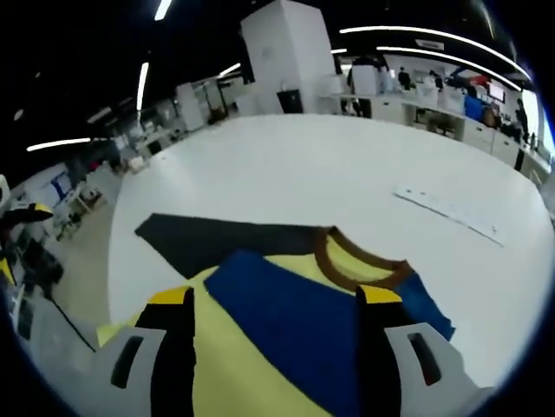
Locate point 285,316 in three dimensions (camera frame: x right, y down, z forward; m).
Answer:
(0.013, 0.122, 0.182)

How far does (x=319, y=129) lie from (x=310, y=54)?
2400 millimetres

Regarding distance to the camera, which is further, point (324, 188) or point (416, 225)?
point (324, 188)

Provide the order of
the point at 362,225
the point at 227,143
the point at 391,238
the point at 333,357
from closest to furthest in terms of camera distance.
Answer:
the point at 333,357 → the point at 391,238 → the point at 362,225 → the point at 227,143

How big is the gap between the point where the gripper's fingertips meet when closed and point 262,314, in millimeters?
95

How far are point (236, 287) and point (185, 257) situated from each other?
0.13m

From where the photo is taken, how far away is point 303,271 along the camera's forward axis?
0.23 m

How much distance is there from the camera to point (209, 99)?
5.51 metres

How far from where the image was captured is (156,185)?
649 mm

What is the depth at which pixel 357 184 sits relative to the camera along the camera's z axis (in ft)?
1.19

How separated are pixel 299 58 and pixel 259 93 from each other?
1041 millimetres

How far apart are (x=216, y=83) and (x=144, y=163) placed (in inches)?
243.40

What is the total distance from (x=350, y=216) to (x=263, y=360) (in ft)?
0.82

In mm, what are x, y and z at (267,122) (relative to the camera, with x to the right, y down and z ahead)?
(-43, -537, 1067)

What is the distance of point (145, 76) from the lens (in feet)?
9.48

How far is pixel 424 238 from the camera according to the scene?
0.21 m

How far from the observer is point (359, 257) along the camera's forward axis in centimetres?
22.3

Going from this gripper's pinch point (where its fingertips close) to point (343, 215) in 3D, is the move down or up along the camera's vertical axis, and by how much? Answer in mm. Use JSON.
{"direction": "up", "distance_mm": 44}

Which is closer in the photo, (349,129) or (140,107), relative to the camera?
(349,129)

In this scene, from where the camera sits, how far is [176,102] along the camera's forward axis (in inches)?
187.14

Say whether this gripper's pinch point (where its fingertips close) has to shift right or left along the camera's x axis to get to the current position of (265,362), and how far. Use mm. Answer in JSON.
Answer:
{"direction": "left", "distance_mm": 20}

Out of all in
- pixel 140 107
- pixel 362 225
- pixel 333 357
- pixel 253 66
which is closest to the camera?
pixel 333 357

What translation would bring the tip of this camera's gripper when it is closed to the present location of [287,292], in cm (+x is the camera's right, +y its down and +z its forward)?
(0.5, 4.6, 7.9)

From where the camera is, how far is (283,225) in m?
0.31

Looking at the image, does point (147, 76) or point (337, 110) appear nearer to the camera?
point (337, 110)

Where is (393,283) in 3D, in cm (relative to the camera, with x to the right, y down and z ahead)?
(14.5, 9.1, 17.6)

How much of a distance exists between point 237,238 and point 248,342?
17.9cm
